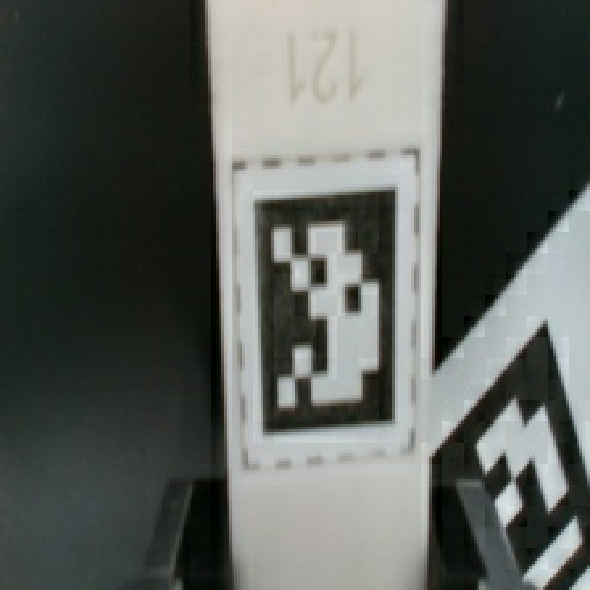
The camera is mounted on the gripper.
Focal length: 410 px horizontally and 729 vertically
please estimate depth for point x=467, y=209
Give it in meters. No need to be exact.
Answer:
0.10 m
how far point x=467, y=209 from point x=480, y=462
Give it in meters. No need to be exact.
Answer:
0.04 m
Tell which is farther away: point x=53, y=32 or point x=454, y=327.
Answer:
point x=454, y=327
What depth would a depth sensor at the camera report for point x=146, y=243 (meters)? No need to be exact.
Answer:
0.09 m
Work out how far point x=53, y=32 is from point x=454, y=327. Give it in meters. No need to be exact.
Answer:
0.09 m
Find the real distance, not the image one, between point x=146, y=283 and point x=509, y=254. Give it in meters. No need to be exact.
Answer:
0.08 m
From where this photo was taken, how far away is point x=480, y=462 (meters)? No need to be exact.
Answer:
0.11 m
